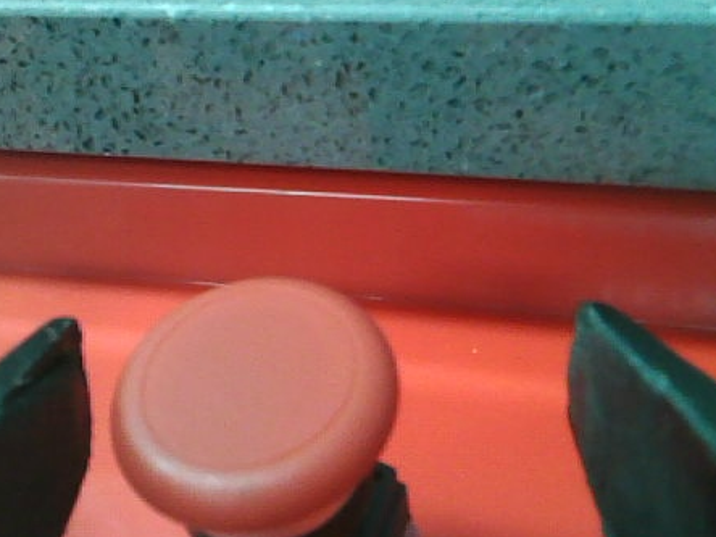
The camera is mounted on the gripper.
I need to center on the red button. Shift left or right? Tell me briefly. Left, as far as I can tell.
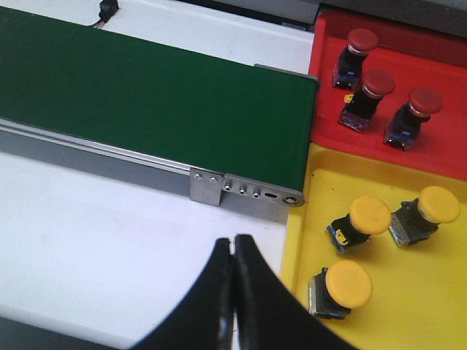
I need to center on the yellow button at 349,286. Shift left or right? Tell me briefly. Right, as far as I can tell.
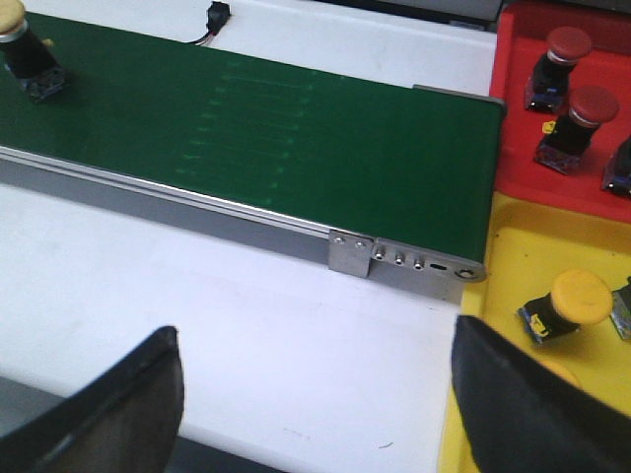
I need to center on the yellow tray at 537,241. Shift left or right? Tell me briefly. Right, as far as I can tell.
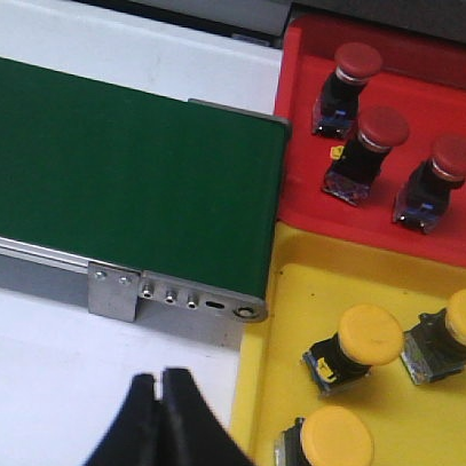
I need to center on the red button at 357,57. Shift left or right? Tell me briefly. Right, as far as I can tell.
